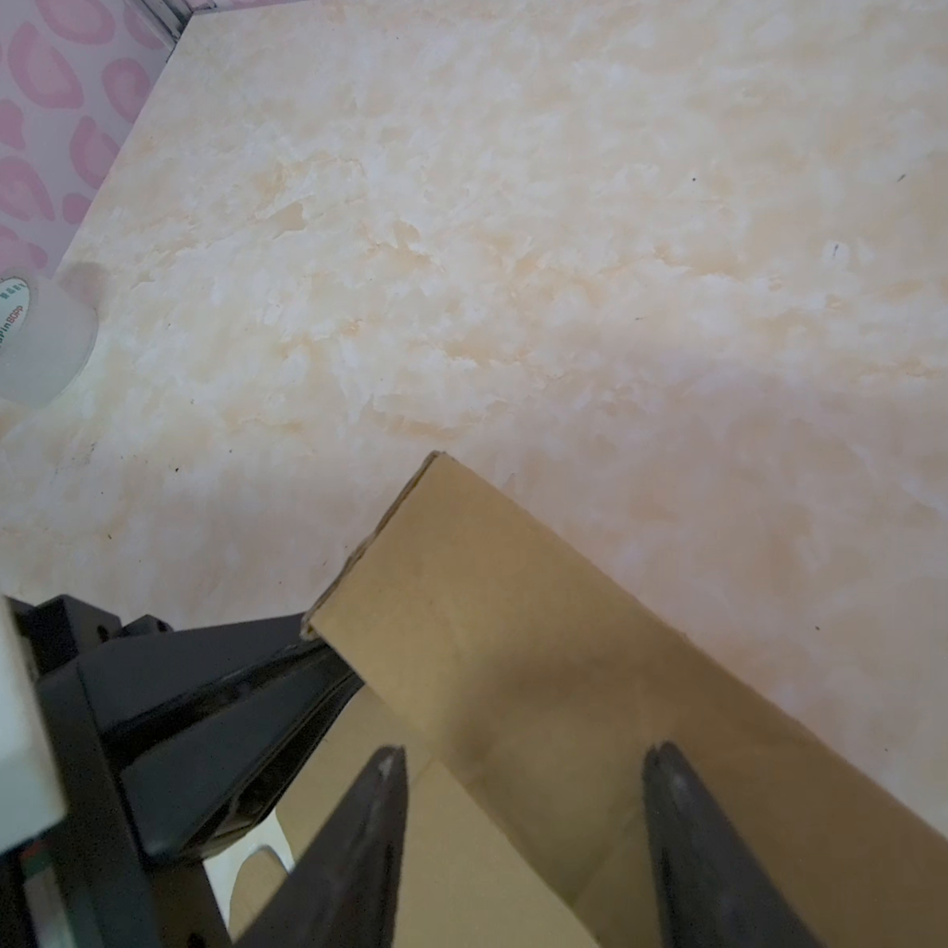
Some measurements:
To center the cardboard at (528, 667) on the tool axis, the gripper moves 0.3 centimetres to the right and 0.4 centimetres up.
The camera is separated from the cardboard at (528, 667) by 11.1 centimetres.
